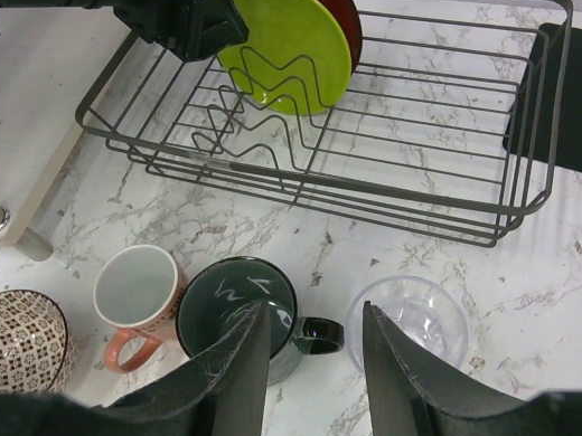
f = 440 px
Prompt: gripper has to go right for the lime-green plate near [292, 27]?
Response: No.

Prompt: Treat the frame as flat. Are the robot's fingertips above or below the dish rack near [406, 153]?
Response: Below.

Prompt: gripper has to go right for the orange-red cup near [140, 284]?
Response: No.

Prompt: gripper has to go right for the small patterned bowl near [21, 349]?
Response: No.

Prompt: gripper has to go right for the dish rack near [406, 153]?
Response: Yes.

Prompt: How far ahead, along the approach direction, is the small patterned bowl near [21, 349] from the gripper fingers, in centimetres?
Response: Approx. 11.2 cm.

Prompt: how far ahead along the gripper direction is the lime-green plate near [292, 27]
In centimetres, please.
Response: Approx. 35.7 cm.

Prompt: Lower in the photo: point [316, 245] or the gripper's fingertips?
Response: The gripper's fingertips.

